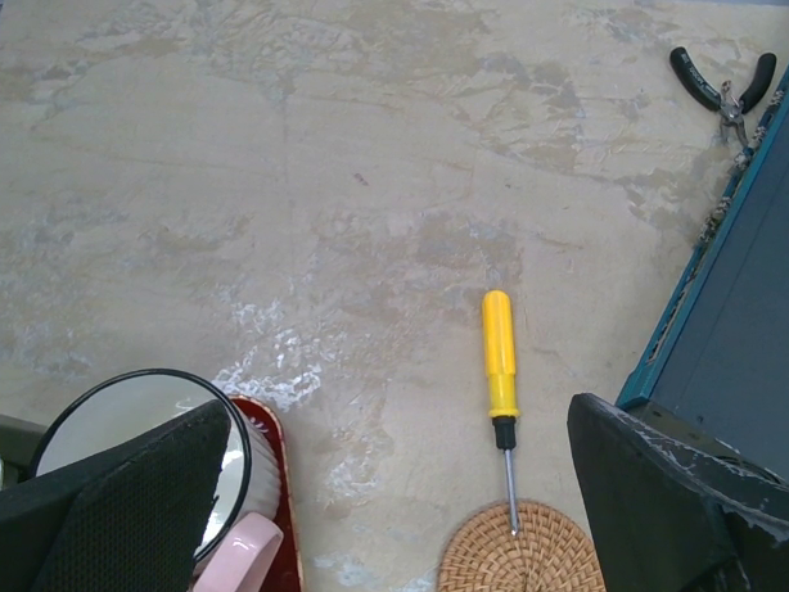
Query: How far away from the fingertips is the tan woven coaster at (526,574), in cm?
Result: 21.3cm in a straight line.
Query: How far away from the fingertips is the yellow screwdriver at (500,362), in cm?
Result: 19.7cm in a straight line.
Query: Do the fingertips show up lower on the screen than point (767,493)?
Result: No.
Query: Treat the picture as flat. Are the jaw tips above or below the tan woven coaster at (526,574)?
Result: The jaw tips appear above the tan woven coaster at (526,574) in the picture.
